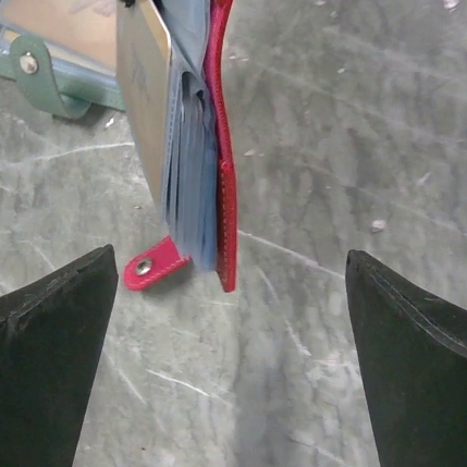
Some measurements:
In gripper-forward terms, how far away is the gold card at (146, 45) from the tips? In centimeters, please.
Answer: 4.2 cm or so.
